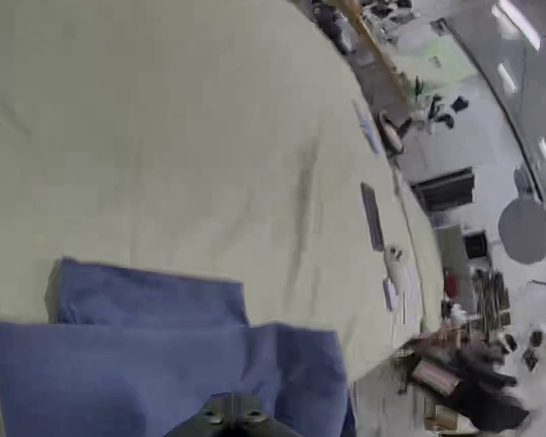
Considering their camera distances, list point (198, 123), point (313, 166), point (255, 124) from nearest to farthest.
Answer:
point (198, 123) < point (255, 124) < point (313, 166)

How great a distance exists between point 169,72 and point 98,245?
23.3cm

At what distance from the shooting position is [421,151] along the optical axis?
4481mm

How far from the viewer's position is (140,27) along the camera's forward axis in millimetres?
298

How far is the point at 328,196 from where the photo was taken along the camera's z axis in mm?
520

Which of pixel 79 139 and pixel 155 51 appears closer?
pixel 79 139

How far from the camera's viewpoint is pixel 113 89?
9.37 inches

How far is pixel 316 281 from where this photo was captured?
0.397 meters

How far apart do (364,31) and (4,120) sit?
76.63 inches

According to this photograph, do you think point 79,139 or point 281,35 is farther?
point 281,35

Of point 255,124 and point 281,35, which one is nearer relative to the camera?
point 255,124

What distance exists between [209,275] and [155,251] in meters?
0.058

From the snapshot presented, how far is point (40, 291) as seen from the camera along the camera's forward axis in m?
0.138

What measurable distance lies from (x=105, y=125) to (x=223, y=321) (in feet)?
0.684

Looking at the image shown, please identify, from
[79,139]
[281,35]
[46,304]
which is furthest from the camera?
[281,35]

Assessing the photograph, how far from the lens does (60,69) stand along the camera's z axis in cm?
19.6

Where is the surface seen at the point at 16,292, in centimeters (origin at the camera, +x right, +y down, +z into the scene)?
(-15.6, 3.9, 12.5)

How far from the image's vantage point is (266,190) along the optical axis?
0.374m

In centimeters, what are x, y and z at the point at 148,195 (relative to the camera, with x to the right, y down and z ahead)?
(-10.5, -2.2, 23.4)

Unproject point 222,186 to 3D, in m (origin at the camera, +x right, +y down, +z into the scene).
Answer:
(-0.054, -0.035, 0.312)

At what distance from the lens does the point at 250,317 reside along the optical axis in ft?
0.918

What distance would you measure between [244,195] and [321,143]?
1.005ft

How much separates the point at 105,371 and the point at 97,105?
0.223 metres
